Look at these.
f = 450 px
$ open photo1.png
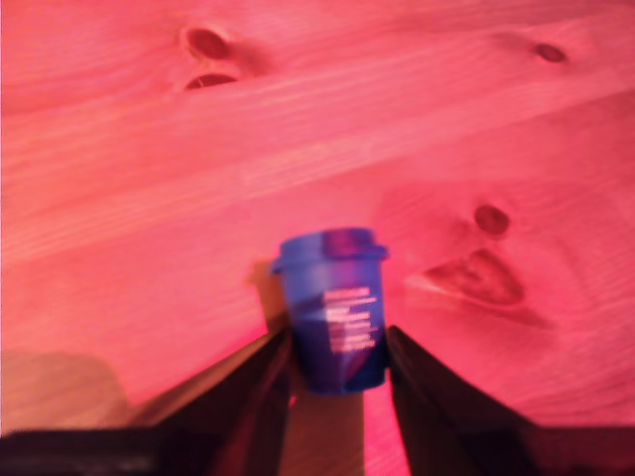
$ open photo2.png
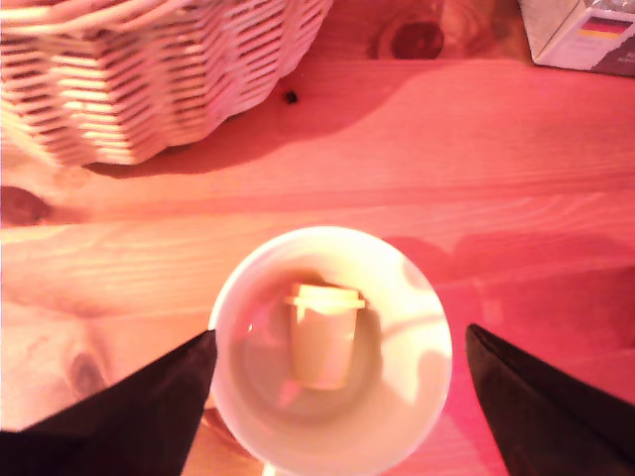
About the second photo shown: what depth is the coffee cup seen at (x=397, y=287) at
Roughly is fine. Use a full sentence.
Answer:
The z-distance from the camera to the coffee cup seen at (x=397, y=287) is 17 cm.
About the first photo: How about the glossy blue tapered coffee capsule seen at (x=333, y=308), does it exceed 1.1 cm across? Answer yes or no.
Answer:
Yes
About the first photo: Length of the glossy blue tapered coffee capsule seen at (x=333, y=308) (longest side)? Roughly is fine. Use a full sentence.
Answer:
Measured along its longest side, the glossy blue tapered coffee capsule seen at (x=333, y=308) is about 4 cm.
